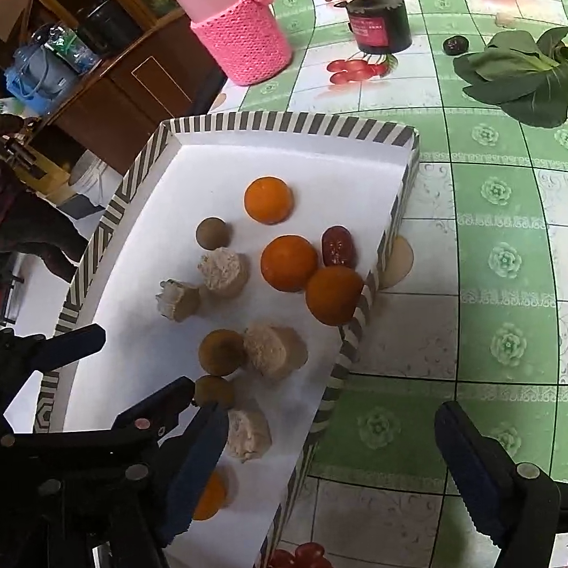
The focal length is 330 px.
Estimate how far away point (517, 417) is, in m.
0.146
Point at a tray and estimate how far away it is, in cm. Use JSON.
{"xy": [349, 171], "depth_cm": 20.9}
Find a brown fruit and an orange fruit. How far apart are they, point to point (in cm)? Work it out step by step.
Brown fruit: pixel (221, 350), depth ≈ 17.8 cm
Orange fruit: pixel (289, 259), depth ≈ 17.2 cm
Gap across the image ≈ 6.4 cm
Depth gap = 17.8 − 17.2 = 0.6 cm
Total distance = √(gap across the image² + depth gap²) = √(6.4² + 0.6²) = 6.4 cm
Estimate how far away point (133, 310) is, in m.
0.225
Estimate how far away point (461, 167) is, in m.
0.191
